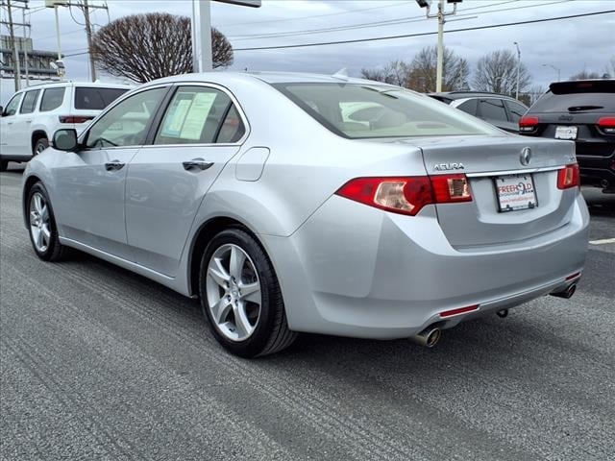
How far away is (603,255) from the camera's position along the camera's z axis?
5.74 meters

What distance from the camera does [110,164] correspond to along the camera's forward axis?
4293mm

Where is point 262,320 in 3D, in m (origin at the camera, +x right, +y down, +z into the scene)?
(-0.22, 0.45, 3.10)

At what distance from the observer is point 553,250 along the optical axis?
307 centimetres

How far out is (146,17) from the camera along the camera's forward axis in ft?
133

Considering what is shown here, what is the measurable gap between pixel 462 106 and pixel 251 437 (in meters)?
8.83

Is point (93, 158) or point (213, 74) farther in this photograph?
point (93, 158)

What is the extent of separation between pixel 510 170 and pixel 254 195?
1.24 m

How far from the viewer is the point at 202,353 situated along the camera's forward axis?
3.44 meters

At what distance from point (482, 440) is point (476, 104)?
354 inches

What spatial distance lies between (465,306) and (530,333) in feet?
3.97

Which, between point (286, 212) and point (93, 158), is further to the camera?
point (93, 158)

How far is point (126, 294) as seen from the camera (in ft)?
14.9

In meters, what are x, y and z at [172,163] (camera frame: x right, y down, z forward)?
(-0.81, -0.40, 3.69)

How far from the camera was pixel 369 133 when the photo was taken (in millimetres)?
3121

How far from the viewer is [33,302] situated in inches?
173

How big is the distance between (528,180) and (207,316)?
6.22ft

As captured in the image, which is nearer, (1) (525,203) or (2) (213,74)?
(1) (525,203)

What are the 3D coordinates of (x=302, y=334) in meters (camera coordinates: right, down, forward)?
(-0.03, 0.62, 3.65)

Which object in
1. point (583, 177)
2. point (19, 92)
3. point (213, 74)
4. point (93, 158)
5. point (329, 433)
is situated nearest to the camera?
point (329, 433)

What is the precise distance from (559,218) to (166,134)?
239 centimetres

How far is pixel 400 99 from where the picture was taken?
150 inches

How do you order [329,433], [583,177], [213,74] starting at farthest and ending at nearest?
1. [583,177]
2. [213,74]
3. [329,433]
